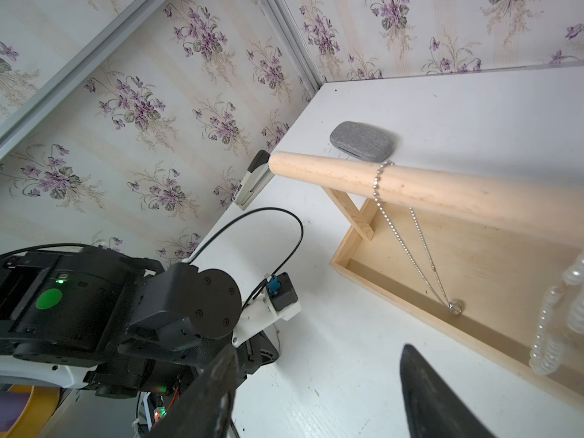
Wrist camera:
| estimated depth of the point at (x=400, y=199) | 11.5 centimeters. |
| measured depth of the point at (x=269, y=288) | 31.5 centimeters. |
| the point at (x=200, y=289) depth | 21.9 centimeters. |
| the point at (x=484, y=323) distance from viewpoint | 25.5 centimeters. |
